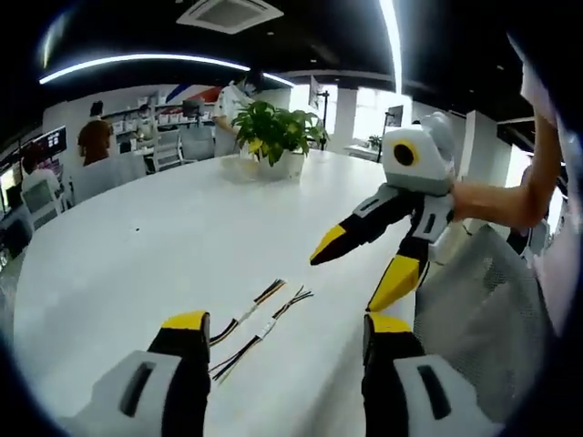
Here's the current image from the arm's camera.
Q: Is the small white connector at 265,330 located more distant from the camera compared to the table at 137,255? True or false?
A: false
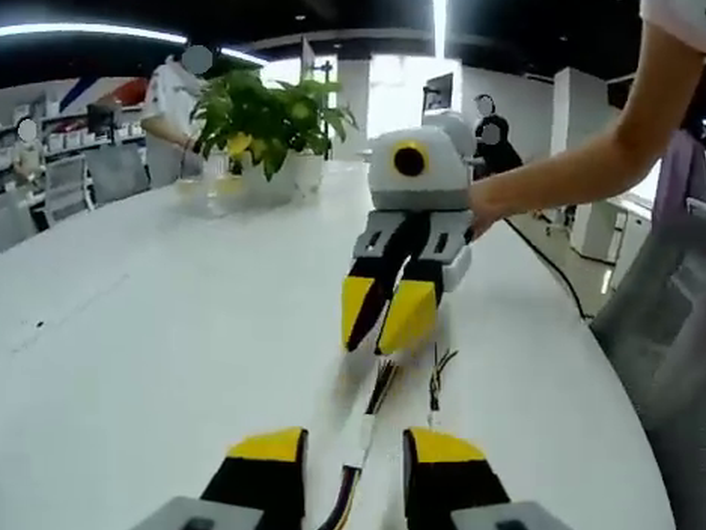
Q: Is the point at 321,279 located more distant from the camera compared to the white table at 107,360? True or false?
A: true
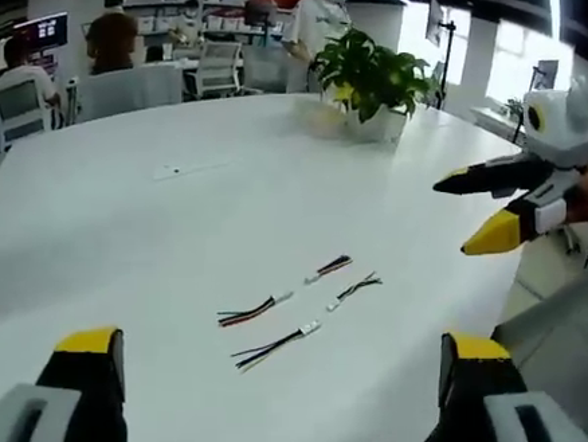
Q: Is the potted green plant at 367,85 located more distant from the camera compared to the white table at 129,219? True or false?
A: true
